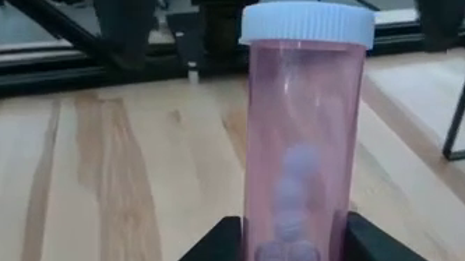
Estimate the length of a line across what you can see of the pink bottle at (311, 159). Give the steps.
Physical span ≈ 2.1 cm
Opposite edges: (247, 159), (352, 159)
Span in the image = 352 - 247 = 105 px
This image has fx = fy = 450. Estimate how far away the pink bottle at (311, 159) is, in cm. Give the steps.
Distance = focal length * physical span / span in the image = 450 * 2.1 / 105 = 9.0 cm
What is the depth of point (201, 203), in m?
0.396
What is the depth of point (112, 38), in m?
0.090
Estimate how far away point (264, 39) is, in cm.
8.8
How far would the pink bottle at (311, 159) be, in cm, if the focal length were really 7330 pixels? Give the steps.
Distance = focal length * physical span / span in the image = 7330 * 2.1 / 105 = 146.6 cm
